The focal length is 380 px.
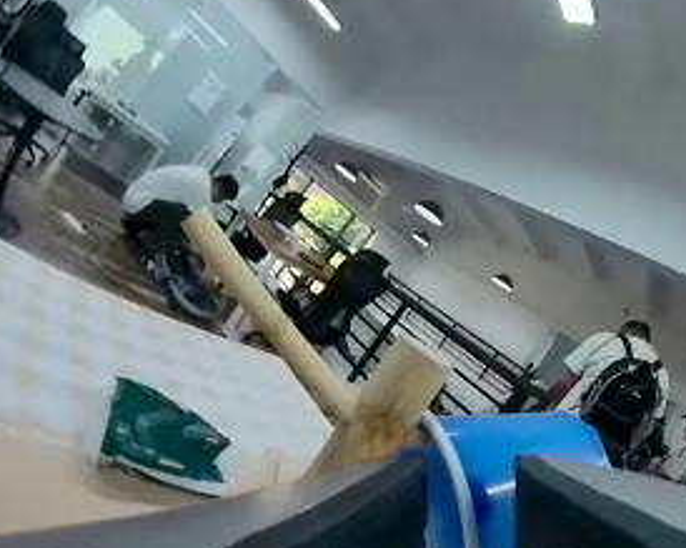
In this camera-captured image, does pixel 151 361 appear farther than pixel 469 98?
No

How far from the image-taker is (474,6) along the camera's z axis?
10.314 ft

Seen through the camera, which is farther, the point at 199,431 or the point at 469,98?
the point at 469,98

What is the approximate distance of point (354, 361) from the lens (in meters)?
3.570

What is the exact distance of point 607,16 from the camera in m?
2.119

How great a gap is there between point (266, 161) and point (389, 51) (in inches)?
93.71

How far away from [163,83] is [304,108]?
199.4 centimetres

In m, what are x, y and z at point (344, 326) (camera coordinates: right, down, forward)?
(0.003, 0.424, 3.110)

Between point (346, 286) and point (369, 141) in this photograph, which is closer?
point (346, 286)

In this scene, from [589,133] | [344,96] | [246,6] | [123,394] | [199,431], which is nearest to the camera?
[123,394]

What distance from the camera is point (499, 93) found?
347.0cm

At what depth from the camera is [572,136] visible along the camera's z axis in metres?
2.728

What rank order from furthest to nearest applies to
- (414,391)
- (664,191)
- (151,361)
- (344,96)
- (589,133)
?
(344,96) > (589,133) > (664,191) > (151,361) > (414,391)

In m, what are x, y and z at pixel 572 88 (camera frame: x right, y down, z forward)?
(2.040, -1.792, 2.874)

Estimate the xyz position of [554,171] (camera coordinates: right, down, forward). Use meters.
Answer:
(1.715, -0.881, 2.739)

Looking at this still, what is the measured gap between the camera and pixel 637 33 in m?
2.017

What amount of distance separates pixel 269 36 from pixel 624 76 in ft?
14.767

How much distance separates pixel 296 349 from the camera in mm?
124

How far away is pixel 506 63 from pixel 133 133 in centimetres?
460.3

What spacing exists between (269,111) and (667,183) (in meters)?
5.212

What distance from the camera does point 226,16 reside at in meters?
4.644

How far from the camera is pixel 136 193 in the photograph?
3.466m

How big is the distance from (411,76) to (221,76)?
8.444ft
